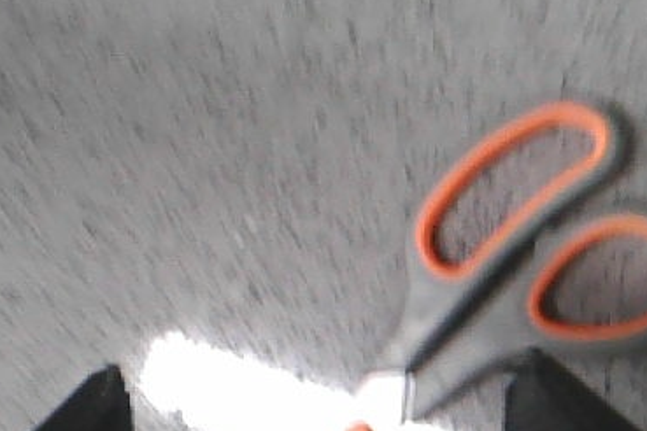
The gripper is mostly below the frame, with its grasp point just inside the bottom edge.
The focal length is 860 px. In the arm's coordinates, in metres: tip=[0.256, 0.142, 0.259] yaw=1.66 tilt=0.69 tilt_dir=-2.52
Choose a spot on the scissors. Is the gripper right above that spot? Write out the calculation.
Scissors: at (479, 314)
Spot straight below the gripper: (520, 400)
Offset right in the picture ≈ -0.009 m
Offset up in the picture ≈ 0.024 m
Picture right, in the arm's axes = (cos(yaw), sin(yaw)) = (cos(1.66), sin(1.66)) = (-0.089, 0.996)
Picture up, in the arm's axes = (-sin(yaw), cos(yaw)) = (-0.996, -0.089)
Move = offset right * picture right + offset up * picture up = -0.009 * (-0.089, 0.996) + 0.024 * (-0.996, -0.089) = (-0.023, -0.011) m
New position = tip + move = (0.256, 0.142) + (-0.023, -0.011) = (0.233, 0.131) m
Length of the move = sqrt((-0.023)^2 + (-0.011)^2) = 0.025 m
Lined up (within 0.02 m)? 0.025 >= 0.02, so no
